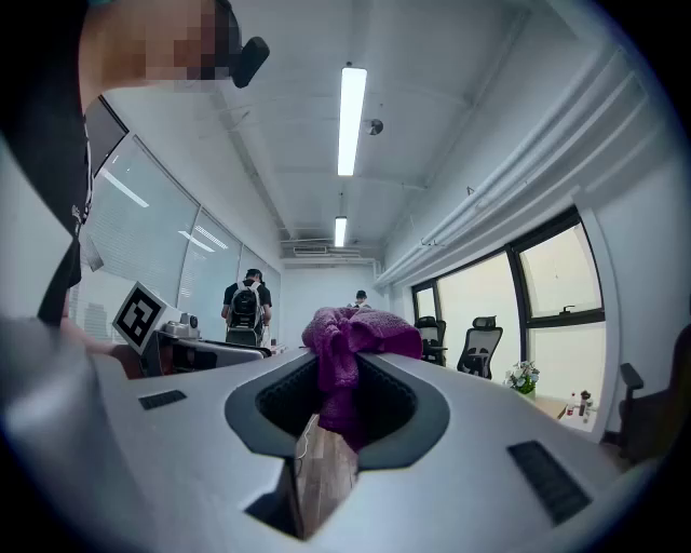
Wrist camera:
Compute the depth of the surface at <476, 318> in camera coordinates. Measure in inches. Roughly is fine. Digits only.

67

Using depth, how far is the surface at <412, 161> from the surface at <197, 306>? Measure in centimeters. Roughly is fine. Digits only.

350

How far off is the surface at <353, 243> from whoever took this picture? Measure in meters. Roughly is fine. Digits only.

4.46

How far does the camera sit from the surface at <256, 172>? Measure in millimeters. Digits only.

2408

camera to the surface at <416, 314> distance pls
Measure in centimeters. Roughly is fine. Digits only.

360

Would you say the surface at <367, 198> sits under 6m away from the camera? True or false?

True

